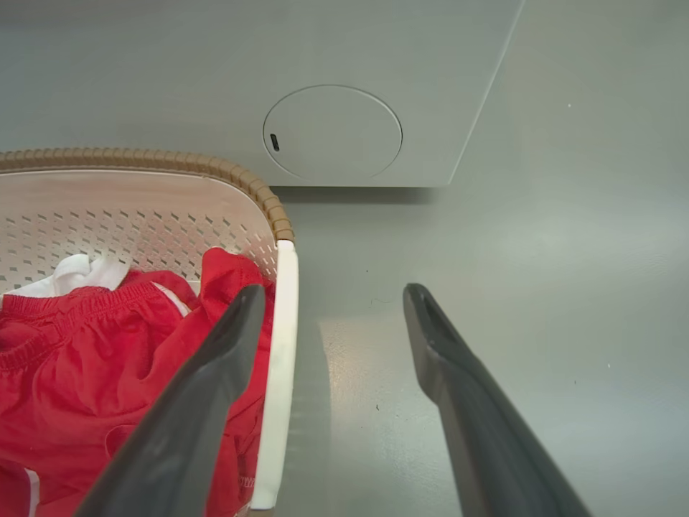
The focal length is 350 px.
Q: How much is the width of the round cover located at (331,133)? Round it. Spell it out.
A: Ten centimetres
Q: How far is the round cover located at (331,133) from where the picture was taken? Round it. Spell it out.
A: Twenty-six centimetres
